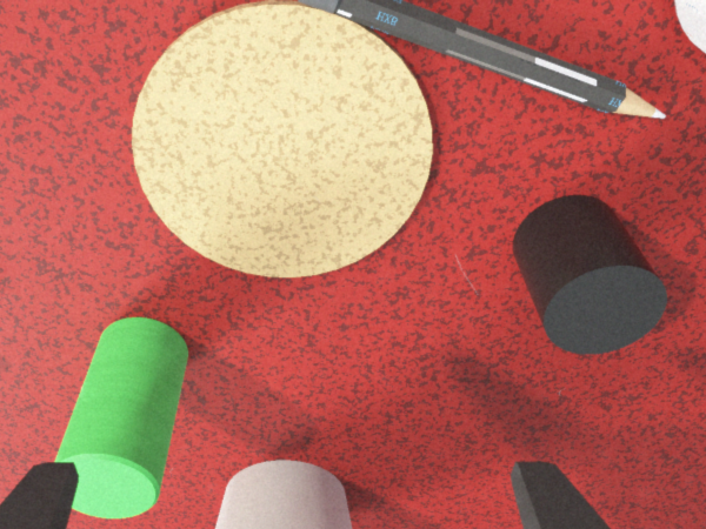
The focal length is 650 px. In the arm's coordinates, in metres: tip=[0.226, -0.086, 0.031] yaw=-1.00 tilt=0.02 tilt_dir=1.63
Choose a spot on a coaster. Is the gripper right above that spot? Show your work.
Coaster: at (281, 139)
Spot straight below the gripper: (301, 168)
Offset right in the image ≈ -0.006 m
Offset up in the image ≈ 0.010 m
Image right, in the arm's axes = (cos(yaw), sin(yaw)) = (cos(-1.00), sin(-1.00)) = (0.540, -0.841)
Image up, in the arm's axes = (-sin(yaw), cos(yaw)) = (0.841, 0.540)
Move = offset right × image right + offset up × image up = -0.006 × (0.540, -0.841) + 0.010 × (0.841, 0.540) = (0.005, 0.010) m
Target = tip + move = (0.226, -0.086) + (0.005, 0.010) = (0.231, -0.076) m
Distance to move = √(0.005² + 0.010²) = 0.011 m
Lined up (within 0.02 m)? 0.011 < 0.02, so yes
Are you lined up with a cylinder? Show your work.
Cylinder: at (587, 276)
Spot straight below the gripper: (301, 168)
Offset right in the image ≈ 0.081 m
Offset up in the image ≈ -0.015 m
Image right, in the arm's axes = (cos(yaw), sin(yaw)) = (cos(-1.00), sin(-1.00)) = (0.540, -0.841)
Image up, in the arm's axes = (-sin(yaw), cos(yaw)) = (0.841, 0.540)
Move = offset right × image right + offset up × image up = 0.081 × (0.540, -0.841) + (-0.015) × (0.841, 0.540) = (0.031, -0.076) m
Target = tip + move = (0.226, -0.086) + (0.031, -0.076) = (0.257, -0.162) m
Distance to move = √(0.031² + (-0.076)²) = 0.082 m
Lined up (within 0.02 m)? 0.082 ≥ 0.02, so no
